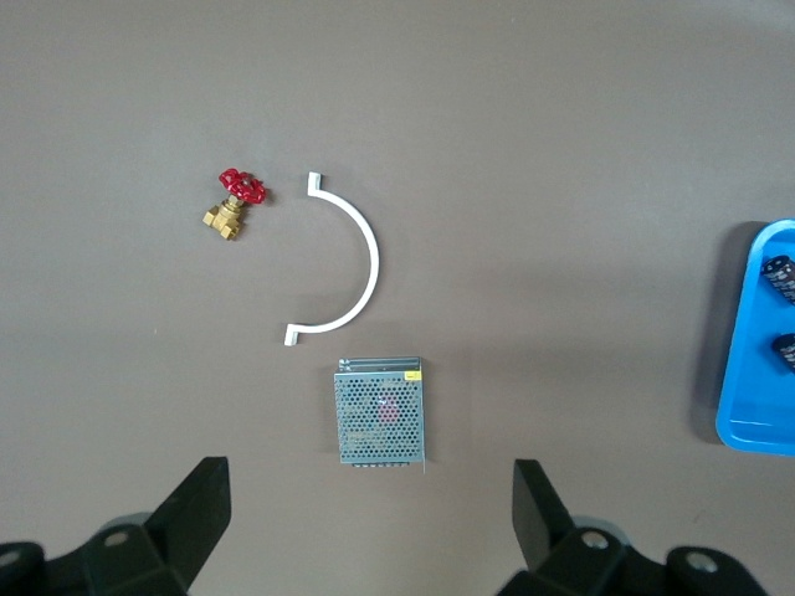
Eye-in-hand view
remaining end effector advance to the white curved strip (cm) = 38.1
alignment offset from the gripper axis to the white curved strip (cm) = 8.7 to the left, 15.8 up
